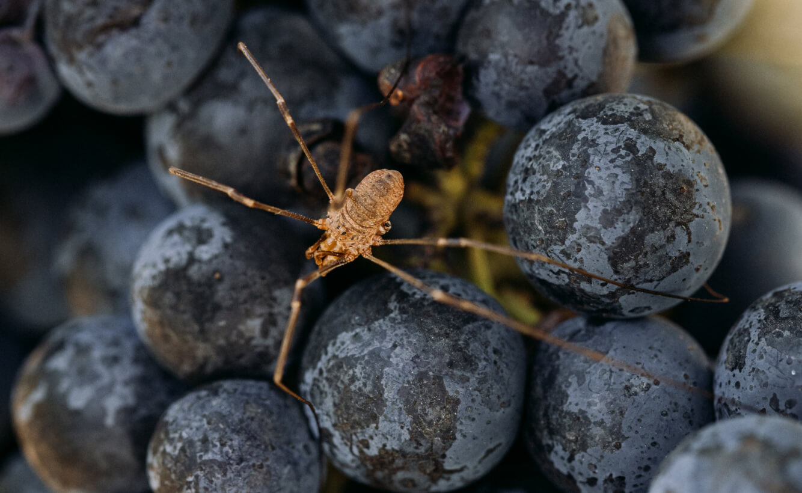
Tell me if the round fruit seen at 618,204 is beyond 0.7 in from the camera. Write 1 for yes and 0 for no.
1
How far off is the dark purple grape seen at 249,110 from whoever took this picture (inches)?
approx. 2.1 in
How far is the harvestman from where the picture was taken (inches)?
approx. 2.1 in
Is it the surface at 140,200 or the surface at 659,228 that's farther from the camera?
the surface at 140,200
Distance of the surface at 276,303 from the lens (inches)?
approx. 2.0 in
